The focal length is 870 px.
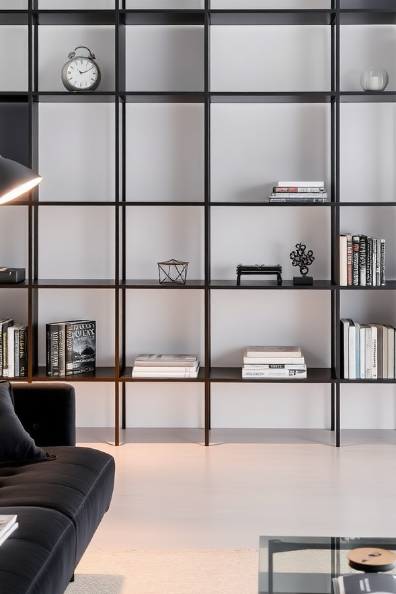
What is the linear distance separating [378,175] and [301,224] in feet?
1.64

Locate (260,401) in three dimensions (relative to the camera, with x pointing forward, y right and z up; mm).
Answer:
(4921, 350, -582)

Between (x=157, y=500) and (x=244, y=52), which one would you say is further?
(x=244, y=52)

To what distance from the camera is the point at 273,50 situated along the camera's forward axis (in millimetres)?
4731

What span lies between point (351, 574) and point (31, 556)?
77 centimetres

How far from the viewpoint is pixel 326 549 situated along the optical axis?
91.3 inches

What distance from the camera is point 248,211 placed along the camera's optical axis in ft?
15.8

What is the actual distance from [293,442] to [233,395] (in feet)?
1.57

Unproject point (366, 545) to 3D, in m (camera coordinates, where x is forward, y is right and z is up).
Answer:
(2.31, 0.44, -0.65)

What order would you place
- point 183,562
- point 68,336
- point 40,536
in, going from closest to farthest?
point 40,536 → point 183,562 → point 68,336

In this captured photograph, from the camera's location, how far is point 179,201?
187 inches

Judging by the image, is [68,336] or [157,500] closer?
[157,500]

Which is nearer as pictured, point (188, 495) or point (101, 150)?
point (188, 495)

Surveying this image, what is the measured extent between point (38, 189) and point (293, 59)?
5.15ft

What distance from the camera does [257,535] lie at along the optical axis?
10.7ft

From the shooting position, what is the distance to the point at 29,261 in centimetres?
459

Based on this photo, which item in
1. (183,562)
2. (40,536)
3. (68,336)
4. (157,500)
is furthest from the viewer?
(68,336)

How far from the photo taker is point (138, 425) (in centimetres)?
495

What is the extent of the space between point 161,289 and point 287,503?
1.59m

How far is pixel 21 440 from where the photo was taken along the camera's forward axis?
2.95m

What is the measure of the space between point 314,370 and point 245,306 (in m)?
0.52

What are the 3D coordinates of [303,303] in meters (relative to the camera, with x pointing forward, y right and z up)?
(4.85, 0.59, -0.03)

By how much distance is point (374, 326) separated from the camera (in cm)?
458
